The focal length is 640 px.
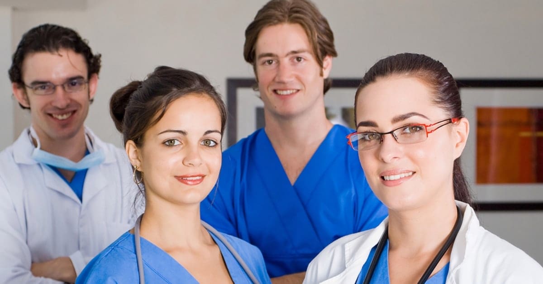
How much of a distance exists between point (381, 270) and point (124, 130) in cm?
87

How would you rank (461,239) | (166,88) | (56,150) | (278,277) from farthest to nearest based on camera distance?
(56,150), (278,277), (166,88), (461,239)

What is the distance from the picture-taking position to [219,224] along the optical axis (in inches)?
92.7

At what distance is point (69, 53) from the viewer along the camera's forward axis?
8.91 ft

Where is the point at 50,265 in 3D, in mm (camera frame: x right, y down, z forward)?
(-865, 482, 2488)

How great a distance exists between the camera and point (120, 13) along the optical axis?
3811 millimetres

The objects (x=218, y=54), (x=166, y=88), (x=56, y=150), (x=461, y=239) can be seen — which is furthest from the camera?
(x=218, y=54)

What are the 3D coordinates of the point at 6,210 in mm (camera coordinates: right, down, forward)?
(-1053, 274, 2531)

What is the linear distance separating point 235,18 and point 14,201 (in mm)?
1842

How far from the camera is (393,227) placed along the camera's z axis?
1.69 m

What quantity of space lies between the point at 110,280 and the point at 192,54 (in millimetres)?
2400

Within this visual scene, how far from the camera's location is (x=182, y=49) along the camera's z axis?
386 centimetres

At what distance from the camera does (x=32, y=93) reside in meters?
2.68

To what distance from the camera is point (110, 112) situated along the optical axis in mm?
2086

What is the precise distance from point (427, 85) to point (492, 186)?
2.69 m

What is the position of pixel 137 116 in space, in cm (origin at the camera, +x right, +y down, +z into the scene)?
(-39, -7, 185)

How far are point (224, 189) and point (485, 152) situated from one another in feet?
7.37

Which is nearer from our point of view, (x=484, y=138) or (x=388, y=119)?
(x=388, y=119)

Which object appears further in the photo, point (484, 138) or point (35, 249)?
point (484, 138)

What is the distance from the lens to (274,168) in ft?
8.03

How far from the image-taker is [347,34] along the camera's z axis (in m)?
3.95

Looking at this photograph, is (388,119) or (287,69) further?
(287,69)

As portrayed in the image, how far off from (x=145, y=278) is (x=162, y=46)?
234 centimetres
